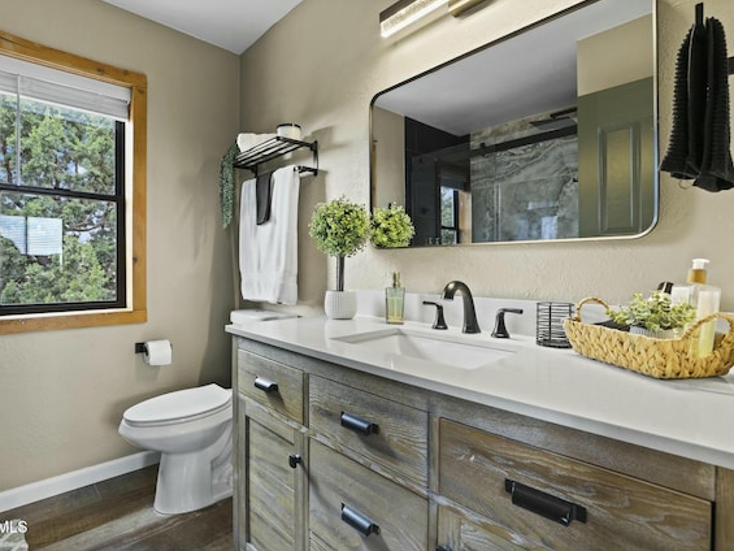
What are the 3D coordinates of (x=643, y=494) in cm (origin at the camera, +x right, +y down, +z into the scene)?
(38, 30, 58)

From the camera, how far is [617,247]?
3.71 feet

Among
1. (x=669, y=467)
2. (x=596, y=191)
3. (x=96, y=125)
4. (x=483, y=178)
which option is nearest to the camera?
(x=669, y=467)

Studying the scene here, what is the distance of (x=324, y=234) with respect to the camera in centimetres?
165

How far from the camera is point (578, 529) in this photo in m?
0.63

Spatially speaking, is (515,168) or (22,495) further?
(22,495)

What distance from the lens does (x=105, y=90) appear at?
2.12 metres

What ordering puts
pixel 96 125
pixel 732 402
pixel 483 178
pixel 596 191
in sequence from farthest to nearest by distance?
pixel 96 125
pixel 483 178
pixel 596 191
pixel 732 402

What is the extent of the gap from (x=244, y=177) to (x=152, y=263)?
0.78m

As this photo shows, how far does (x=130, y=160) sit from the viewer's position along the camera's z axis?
7.27 feet

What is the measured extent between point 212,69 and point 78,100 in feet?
2.63

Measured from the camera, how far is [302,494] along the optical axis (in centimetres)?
116

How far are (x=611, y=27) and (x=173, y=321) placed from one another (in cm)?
239

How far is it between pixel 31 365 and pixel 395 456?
6.47 ft

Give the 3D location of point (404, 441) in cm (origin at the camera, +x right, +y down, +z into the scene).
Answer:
(8, 35, 87)

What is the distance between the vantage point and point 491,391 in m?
0.72

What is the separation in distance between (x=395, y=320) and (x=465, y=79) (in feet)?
2.93

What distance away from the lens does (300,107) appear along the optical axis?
7.12 ft

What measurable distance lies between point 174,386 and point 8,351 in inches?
32.1

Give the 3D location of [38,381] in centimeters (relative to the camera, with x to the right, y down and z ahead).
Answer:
(-161, 52, 192)

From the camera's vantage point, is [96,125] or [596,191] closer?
[596,191]

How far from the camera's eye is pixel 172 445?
1739 millimetres

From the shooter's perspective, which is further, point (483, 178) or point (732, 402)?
point (483, 178)
